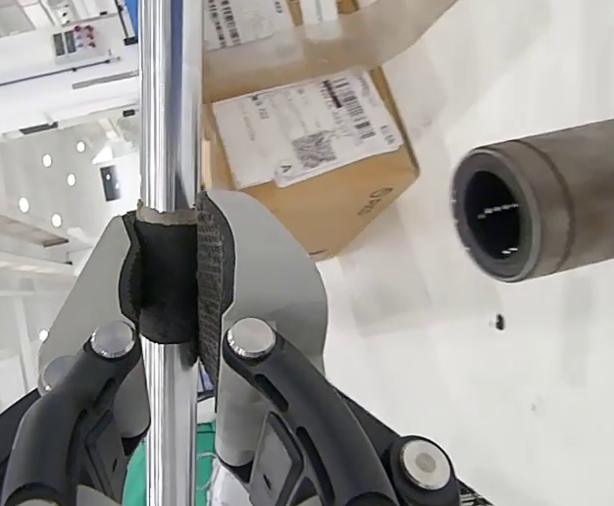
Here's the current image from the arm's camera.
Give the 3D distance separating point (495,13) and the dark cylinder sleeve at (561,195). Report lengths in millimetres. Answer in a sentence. Measured in 3D, the distance from point (495,13) to the dark cylinder sleeve at (561,195) is 135 mm.
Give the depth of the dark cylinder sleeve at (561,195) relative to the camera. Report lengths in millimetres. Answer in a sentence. Measured from the camera, the dark cylinder sleeve at (561,195) is 161 mm away.
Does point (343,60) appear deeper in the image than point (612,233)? yes
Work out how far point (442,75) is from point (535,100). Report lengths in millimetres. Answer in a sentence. Between point (442,75) and point (535,100), the distance is 83 mm.
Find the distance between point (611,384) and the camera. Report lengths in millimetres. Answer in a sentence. The camera sees point (611,384) at a depth of 239 mm.
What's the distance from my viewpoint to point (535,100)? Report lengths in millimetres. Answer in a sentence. The z-distance from the camera to point (535,100) is 239 mm.
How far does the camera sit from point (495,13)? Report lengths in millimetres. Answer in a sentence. The camera is separated from point (495,13) by 246 mm.
